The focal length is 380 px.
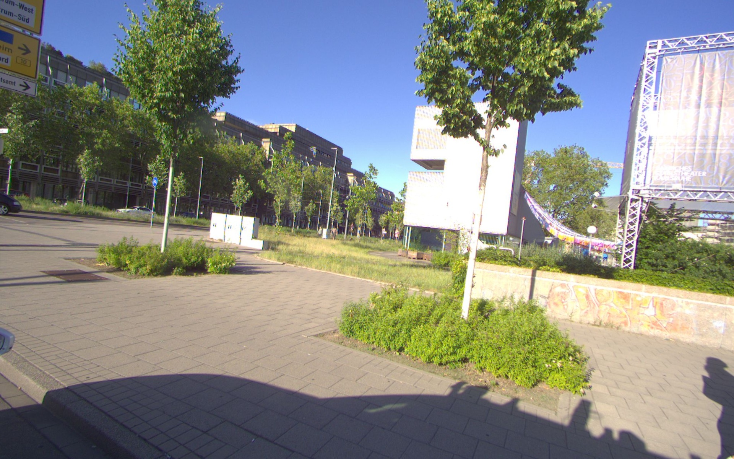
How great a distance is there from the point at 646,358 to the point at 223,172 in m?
71.1

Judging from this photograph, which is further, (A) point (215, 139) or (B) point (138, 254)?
(A) point (215, 139)

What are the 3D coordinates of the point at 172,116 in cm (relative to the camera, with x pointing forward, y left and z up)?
(854, 445, 269)

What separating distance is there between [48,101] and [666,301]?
63.5 metres

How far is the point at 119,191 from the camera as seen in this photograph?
210 ft

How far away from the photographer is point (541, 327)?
13.9 ft

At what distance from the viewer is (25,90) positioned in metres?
9.28

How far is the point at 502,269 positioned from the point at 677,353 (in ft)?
11.1

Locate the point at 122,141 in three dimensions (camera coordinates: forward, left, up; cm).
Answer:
(5456, 3568, 1364)

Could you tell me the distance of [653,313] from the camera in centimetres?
726

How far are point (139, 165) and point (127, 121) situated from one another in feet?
58.3

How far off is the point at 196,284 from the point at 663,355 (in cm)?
801

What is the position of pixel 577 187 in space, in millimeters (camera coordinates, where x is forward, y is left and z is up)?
(66015, -36634, 8872)

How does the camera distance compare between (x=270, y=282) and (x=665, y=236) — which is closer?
(x=270, y=282)

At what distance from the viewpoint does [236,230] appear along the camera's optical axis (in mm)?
19349

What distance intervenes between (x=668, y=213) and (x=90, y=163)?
4606cm

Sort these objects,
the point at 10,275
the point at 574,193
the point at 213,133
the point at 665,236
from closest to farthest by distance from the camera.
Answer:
the point at 10,275 < the point at 213,133 < the point at 665,236 < the point at 574,193

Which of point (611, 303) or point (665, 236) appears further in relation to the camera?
point (665, 236)

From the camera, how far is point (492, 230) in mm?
31925

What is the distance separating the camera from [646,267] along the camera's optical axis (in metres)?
13.8

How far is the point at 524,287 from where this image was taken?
8.42 meters

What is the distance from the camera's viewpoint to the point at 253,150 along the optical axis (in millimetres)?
78918

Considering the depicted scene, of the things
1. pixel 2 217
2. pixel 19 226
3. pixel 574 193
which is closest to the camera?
pixel 19 226
